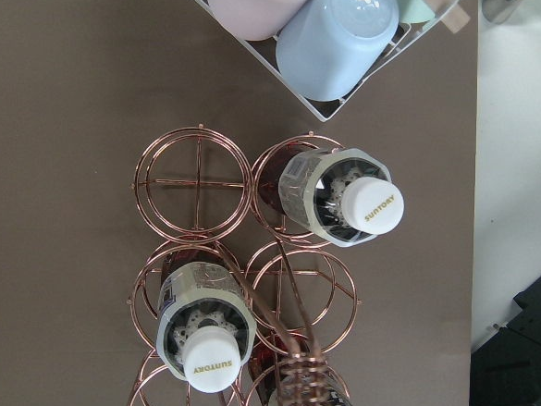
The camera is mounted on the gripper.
farther object (pixel (491,155) | pixel (469,65)) = Pixel (491,155)
farther target (pixel (157,104), pixel (506,265)) = Pixel (506,265)
straight-line distance pixel (469,65) to pixel (491,155) = 0.16 m
extra camera distance pixel (499,122) compared to pixel (412,386) = 0.10 m
pixel (242,199) z distance from camera = 0.43 m
